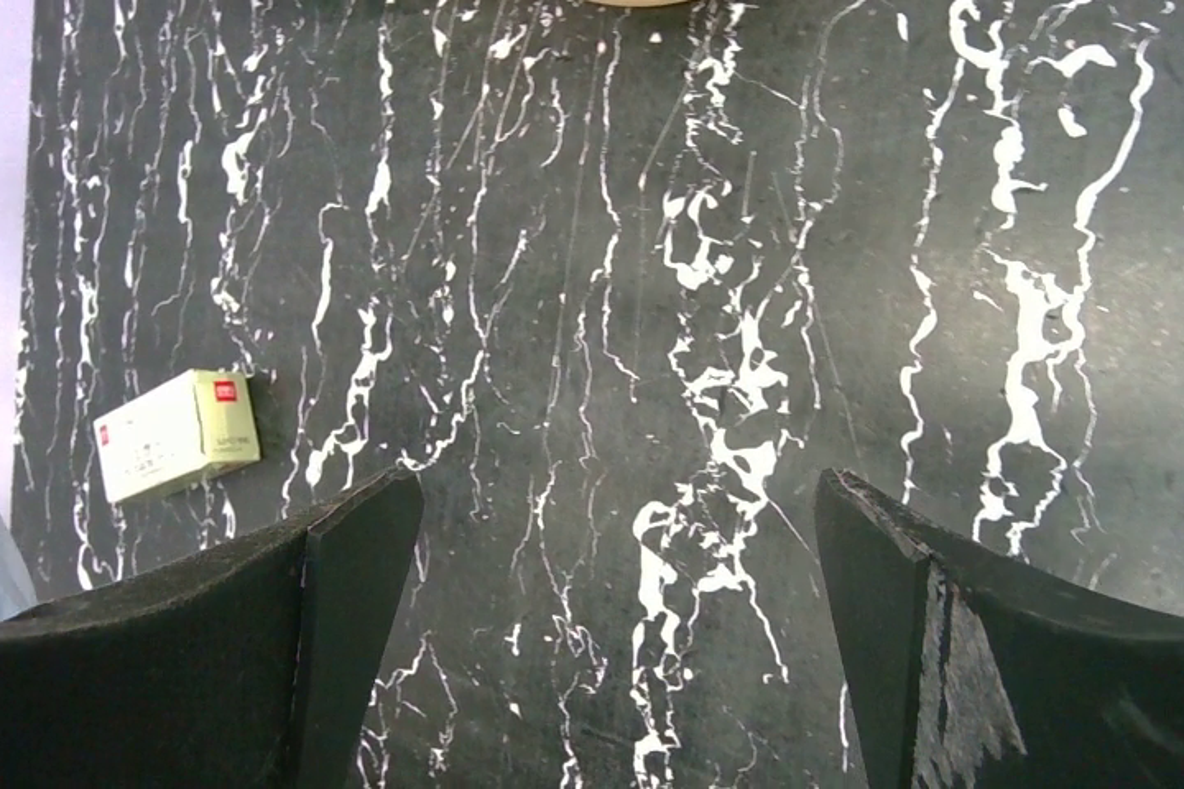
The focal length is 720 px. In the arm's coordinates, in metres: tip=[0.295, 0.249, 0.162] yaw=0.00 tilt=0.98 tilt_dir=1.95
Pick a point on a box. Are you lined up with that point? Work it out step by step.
Box: at (175, 436)
Going straight down, the gripper lands at: (805, 448)
Gap right in the picture ≈ -0.359 m
Gap up in the picture ≈ 0.002 m
Picture right, in the arm's axes = (cos(yaw), sin(yaw)) = (cos(0.00), sin(0.00)) = (1.000, 0.000)
Picture up, in the arm's axes = (-sin(yaw), cos(yaw)) = (0.000, 1.000)
Move = gap right × picture right + gap up × picture up = -0.359 × (1.000, 0.000) + 0.002 × (0.000, 1.000) = (-0.359, 0.002) m
New position = tip + move = (0.295, 0.249) + (-0.359, 0.002) = (-0.064, 0.251) m
Length of the move = √((-0.359)² + 0.002²) = 0.359 m
Lined up (within 0.02 m)? 0.359 ≥ 0.02, so no
